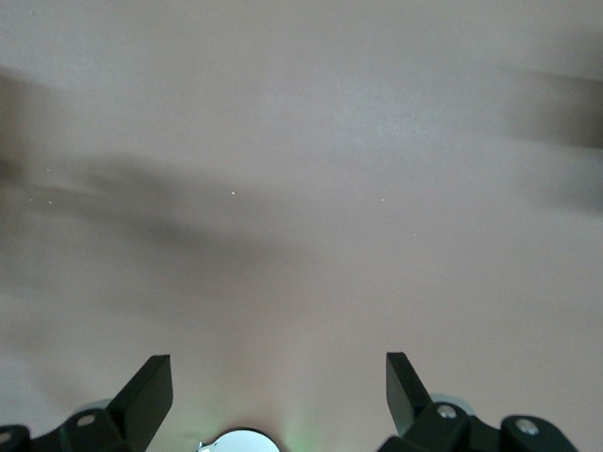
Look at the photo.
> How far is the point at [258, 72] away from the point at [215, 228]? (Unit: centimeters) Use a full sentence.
The point at [258, 72] and the point at [215, 228] sit about 26.2 cm from each other.
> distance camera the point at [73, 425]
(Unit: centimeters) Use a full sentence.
From the viewpoint of this photo, the point at [73, 425] is 10.1 cm away.
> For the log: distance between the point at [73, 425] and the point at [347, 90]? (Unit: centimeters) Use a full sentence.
From the point at [73, 425] to the point at [347, 90] it is 55.4 cm.
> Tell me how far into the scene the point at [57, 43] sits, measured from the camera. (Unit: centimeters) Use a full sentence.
The camera is separated from the point at [57, 43] by 56.5 cm.
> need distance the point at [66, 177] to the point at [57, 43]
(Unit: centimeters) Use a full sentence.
The actual distance between the point at [66, 177] and the point at [57, 43] is close to 20.9 cm.
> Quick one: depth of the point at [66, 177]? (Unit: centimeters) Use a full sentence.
In camera coordinates, the point at [66, 177] has a depth of 61.2 cm.
